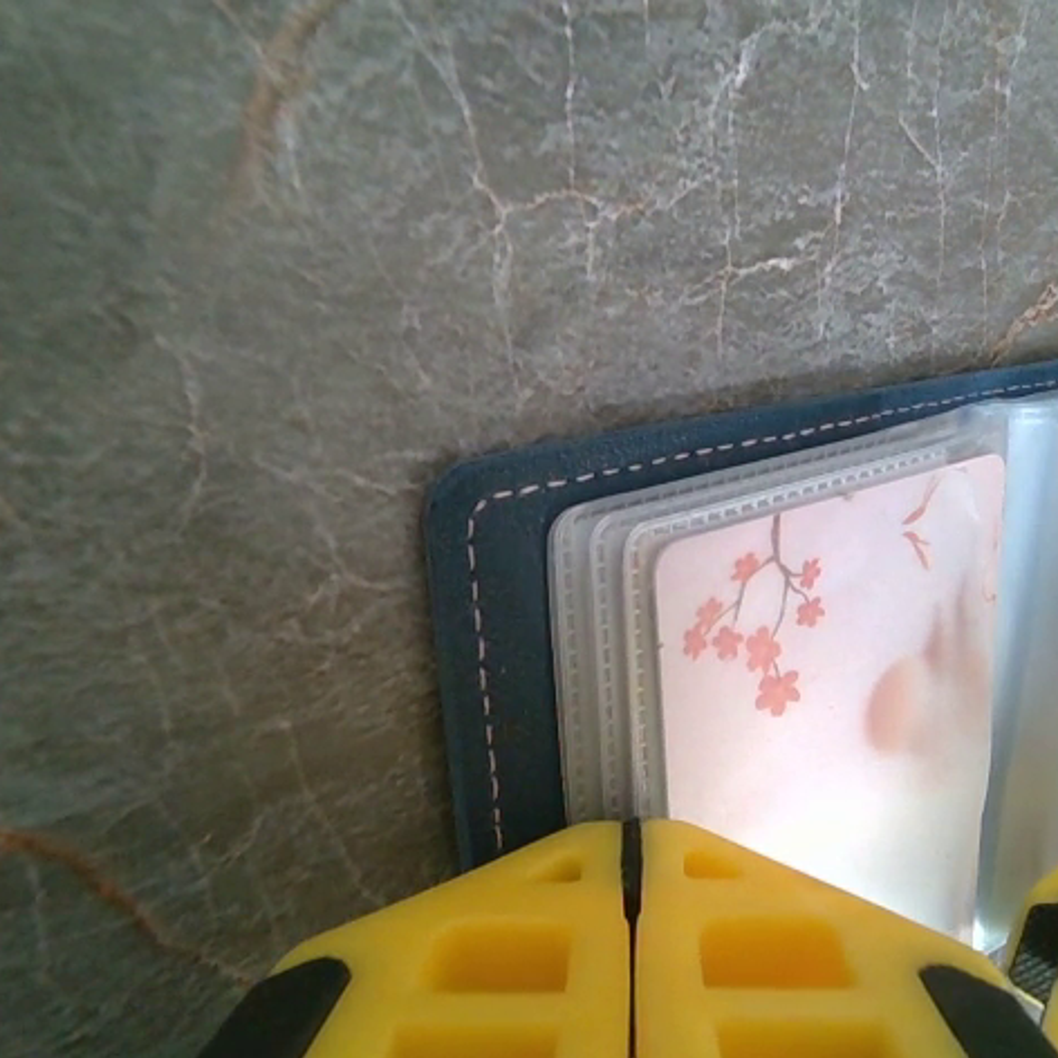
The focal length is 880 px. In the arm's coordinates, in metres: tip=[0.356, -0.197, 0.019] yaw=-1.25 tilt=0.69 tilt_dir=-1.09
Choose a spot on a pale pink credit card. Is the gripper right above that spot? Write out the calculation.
Pale pink credit card: pixel (832, 653)
Spot straight below the gripper: (583, 827)
Gap right in the image ≈ 0.028 m
Gap up in the image ≈ 0.017 m
Image right, in the arm's axes = (cos(yaw), sin(yaw)) = (cos(-1.25), sin(-1.25)) = (0.315, -0.949)
Image up, in the arm's axes = (-sin(yaw), cos(yaw)) = (0.949, 0.315)
Move = gap right × image right + gap up × image up = 0.028 × (0.315, -0.949) + 0.017 × (0.949, 0.315) = (0.025, -0.021) m
New position = tip + move = (0.356, -0.197) + (0.025, -0.021) = (0.381, -0.218) m
Length of the move = √(0.025² + (-0.021)²) = 0.033 m
Lined up (within 0.02 m)? 0.033 ≥ 0.02, so no
